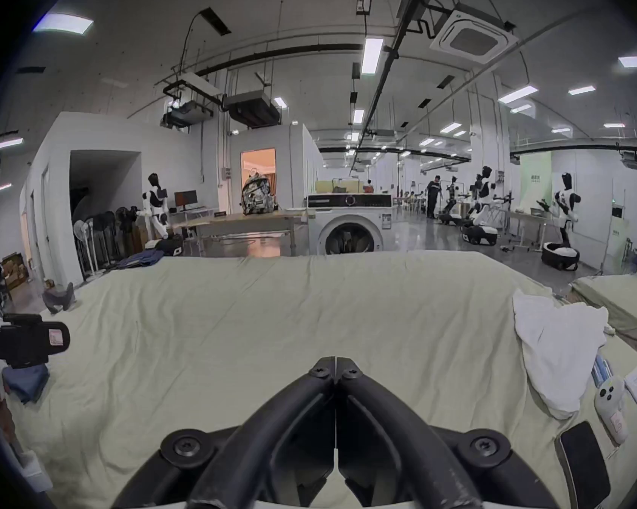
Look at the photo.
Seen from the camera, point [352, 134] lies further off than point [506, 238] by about 325 cm.
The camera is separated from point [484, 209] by 329 cm.
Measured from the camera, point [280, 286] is 65 cm away.
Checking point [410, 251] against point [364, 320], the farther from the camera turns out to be point [410, 251].
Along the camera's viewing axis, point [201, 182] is 554 cm out.
